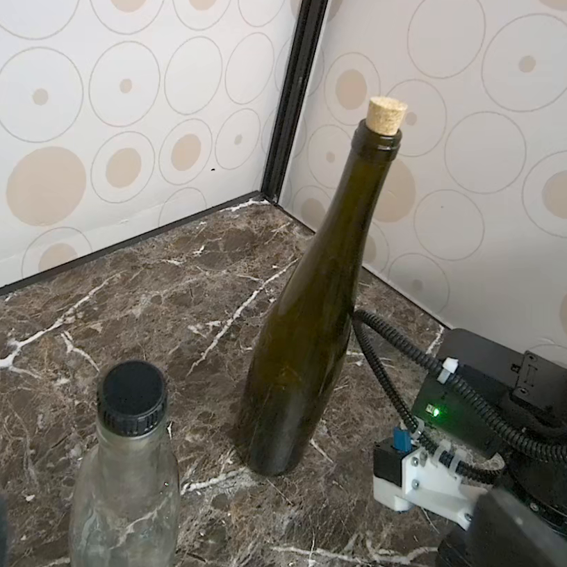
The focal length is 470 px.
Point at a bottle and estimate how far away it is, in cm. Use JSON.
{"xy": [127, 484], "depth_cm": 20.9}
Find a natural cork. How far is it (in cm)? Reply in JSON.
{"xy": [387, 110], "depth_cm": 27.8}
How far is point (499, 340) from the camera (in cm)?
69.7
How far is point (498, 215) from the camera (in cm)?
64.3
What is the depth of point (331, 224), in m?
0.325
